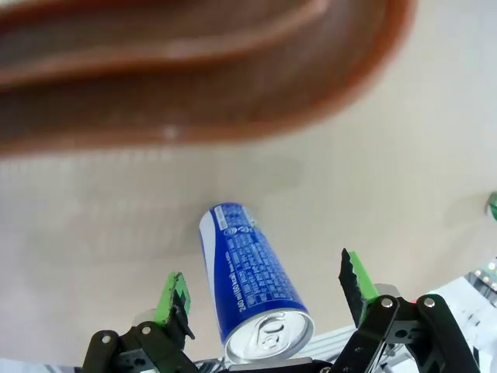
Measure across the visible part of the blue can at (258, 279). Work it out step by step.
True size ≈ 4.7 cm
Endpoints: (210, 291), (285, 274)
Size in the image = √((285 − 210)² + (291 − 274)²) = 77 px
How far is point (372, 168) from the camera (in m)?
0.275
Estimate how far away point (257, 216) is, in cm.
26.2
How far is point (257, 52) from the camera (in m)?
0.207
